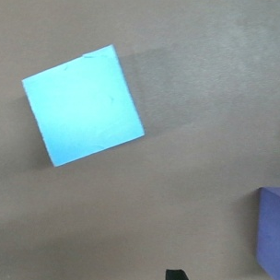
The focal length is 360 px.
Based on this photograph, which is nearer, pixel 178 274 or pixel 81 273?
pixel 178 274

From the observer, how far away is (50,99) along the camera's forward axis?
0.724 ft

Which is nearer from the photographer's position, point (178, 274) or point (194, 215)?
point (178, 274)

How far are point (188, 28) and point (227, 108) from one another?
0.220 feet

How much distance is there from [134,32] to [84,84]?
0.256ft

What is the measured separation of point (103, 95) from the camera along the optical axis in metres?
0.223

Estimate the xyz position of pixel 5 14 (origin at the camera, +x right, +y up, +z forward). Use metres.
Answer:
(-0.106, 0.100, 0.270)

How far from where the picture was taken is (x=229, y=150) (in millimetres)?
286

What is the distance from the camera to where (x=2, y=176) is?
0.915 feet

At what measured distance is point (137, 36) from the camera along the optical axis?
276 mm

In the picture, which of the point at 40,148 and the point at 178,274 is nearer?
the point at 178,274

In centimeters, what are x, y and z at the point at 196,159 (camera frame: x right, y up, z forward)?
(4.3, -1.5, 28.5)

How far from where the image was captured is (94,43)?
275 millimetres

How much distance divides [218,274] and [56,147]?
169 millimetres

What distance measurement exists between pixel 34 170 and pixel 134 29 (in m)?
0.136

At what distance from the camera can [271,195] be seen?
0.897 ft

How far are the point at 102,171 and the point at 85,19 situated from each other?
0.120m

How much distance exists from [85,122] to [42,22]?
0.339 ft

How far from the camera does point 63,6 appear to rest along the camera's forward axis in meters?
0.272

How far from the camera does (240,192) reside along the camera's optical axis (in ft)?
0.949

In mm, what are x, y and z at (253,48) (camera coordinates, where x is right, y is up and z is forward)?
(83, 68, 281)
